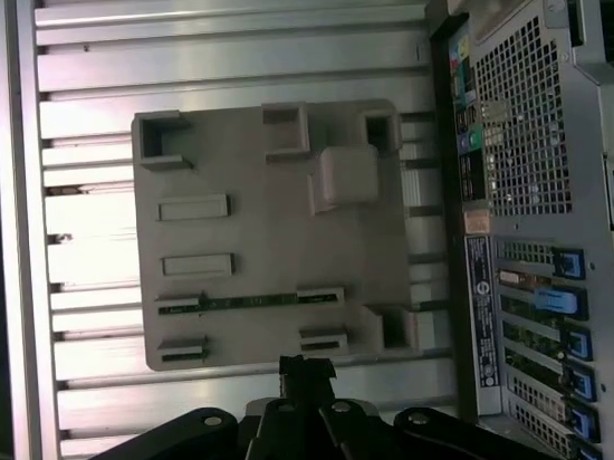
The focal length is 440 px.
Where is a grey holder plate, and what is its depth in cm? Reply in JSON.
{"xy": [258, 248], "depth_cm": 35.6}
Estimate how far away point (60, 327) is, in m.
0.360
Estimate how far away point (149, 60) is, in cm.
36.8
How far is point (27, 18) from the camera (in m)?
0.366
